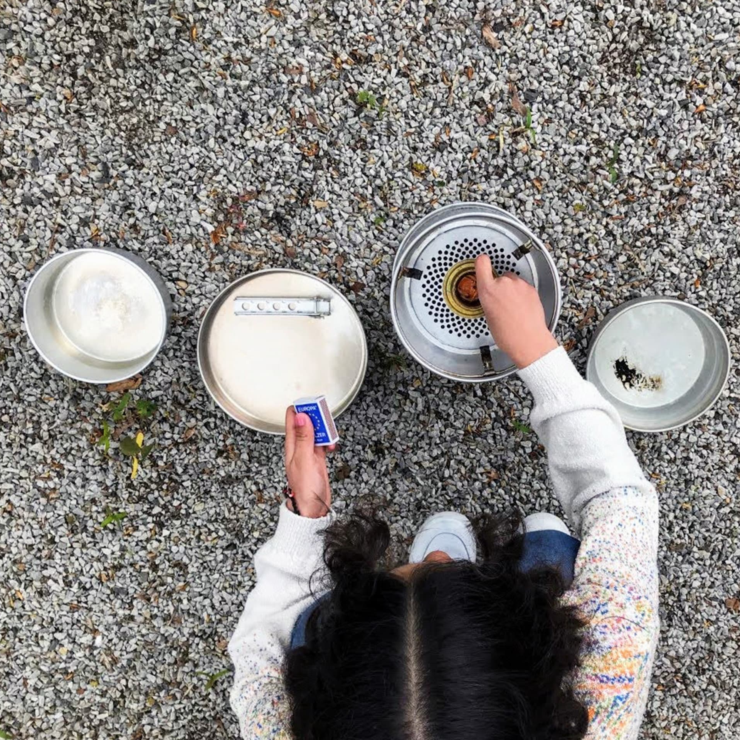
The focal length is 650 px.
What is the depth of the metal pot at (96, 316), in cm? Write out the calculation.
Opposite edges: (22, 316), (170, 316)
Physical size ≈ 30.6 cm
Size in the image = 170 - 22 = 148 px
Distance from the camera = focal length · physical size / size in the image = 650 · 30.6 / 148 = 134.4 cm
